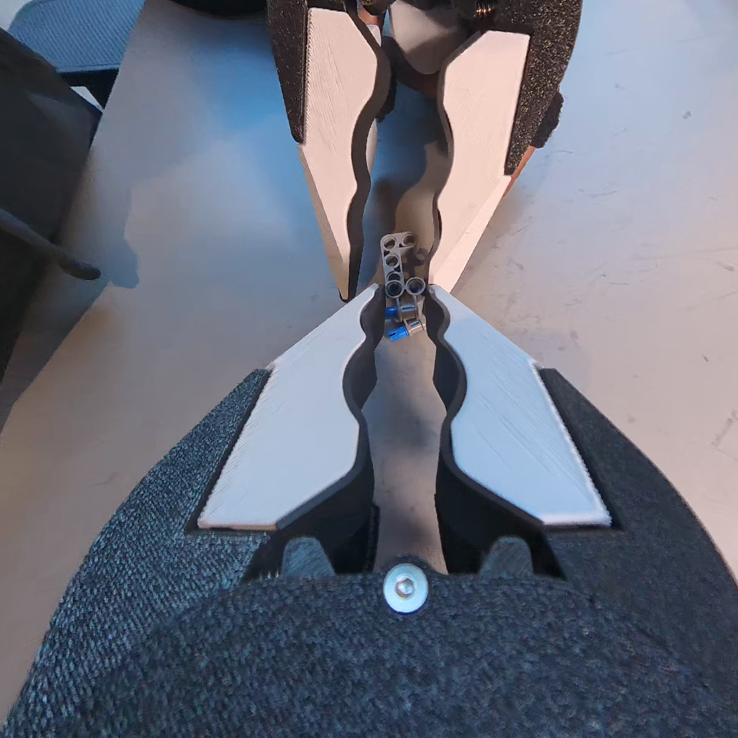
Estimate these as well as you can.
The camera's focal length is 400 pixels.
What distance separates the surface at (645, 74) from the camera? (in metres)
Depth: 0.183 metres.
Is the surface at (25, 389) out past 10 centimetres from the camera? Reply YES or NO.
YES
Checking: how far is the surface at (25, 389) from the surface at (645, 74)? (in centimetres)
Around 34.1 centimetres.
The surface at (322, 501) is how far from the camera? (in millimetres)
Around 70 millimetres.
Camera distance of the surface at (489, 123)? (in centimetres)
I'd say 12.1 centimetres.
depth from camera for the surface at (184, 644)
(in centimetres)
Somewhere near 5.3 centimetres.
